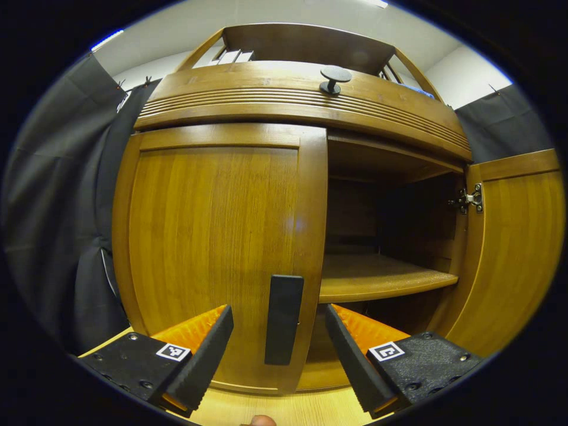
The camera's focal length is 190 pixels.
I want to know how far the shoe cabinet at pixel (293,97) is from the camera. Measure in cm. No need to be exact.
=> 20
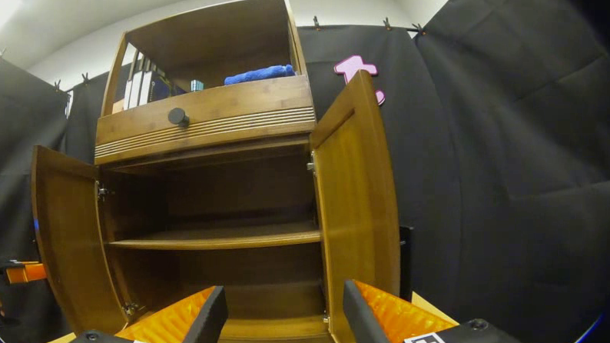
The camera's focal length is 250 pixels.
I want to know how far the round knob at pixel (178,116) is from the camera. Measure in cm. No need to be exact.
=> 47
